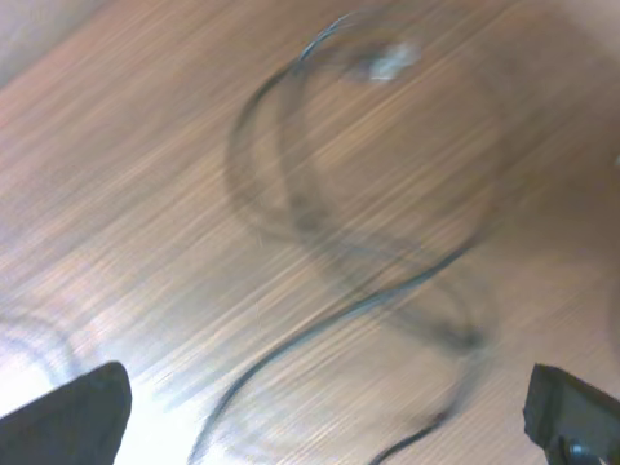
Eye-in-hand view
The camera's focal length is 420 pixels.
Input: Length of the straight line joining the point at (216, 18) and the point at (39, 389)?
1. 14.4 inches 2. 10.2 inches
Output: 2
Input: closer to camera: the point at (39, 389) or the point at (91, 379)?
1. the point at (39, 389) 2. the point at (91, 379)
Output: 2
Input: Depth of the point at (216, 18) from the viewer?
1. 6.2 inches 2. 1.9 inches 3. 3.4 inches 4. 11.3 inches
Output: 4
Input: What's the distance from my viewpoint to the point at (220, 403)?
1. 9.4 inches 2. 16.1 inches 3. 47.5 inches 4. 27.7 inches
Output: 1
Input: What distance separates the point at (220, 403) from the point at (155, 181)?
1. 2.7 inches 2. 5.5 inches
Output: 2
